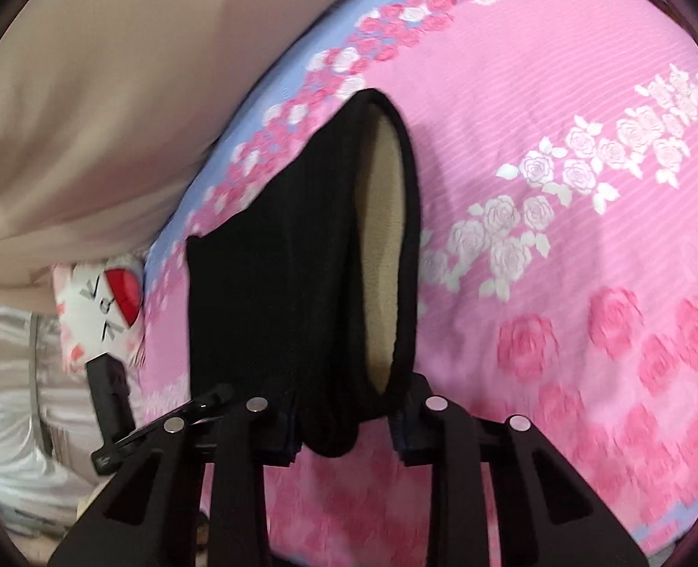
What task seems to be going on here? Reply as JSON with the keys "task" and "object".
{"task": "handling or folding a fabric item on a bed", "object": "black fabric item"}
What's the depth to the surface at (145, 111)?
246 millimeters
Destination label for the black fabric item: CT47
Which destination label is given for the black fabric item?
CT47
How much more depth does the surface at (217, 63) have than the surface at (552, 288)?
121 millimeters
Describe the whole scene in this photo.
A black gripper is holding a piece of black fabric with a beige inner side above a pink bedspread printed with white and pink roses. A large beige cloth-like surface is at the upper left, and a white patterned item with red and black markings sits at the left edge. Some pale, rumpled fabric is visible at the lower left.
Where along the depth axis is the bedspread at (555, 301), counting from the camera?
123 millimeters
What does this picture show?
It shows a black gripper holding a black fabric item over a pink, rose-patterned bedspread.
